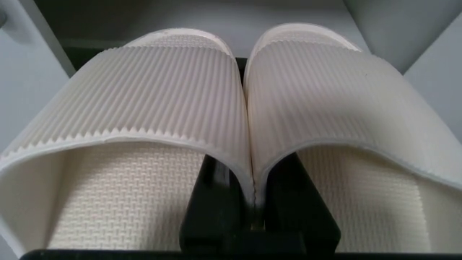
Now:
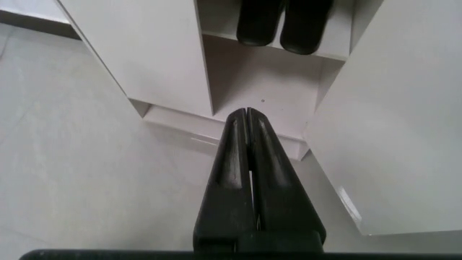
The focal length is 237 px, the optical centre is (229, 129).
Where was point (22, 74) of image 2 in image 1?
out of view
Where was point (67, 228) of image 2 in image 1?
out of view
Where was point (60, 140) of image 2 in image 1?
out of view
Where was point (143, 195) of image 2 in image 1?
out of view
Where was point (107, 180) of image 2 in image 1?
out of view
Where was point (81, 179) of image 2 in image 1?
out of view
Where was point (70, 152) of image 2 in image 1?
out of view
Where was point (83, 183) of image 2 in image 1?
out of view
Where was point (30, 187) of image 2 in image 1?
out of view
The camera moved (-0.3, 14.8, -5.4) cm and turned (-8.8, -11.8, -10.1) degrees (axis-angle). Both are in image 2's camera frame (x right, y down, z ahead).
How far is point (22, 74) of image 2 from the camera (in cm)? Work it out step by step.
In image 1: out of view, so can't triangulate
Depth by eye ≈ 101.8 cm
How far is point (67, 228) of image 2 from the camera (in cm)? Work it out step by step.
In image 1: out of view, so can't triangulate
Depth by eye ≈ 72.9 cm
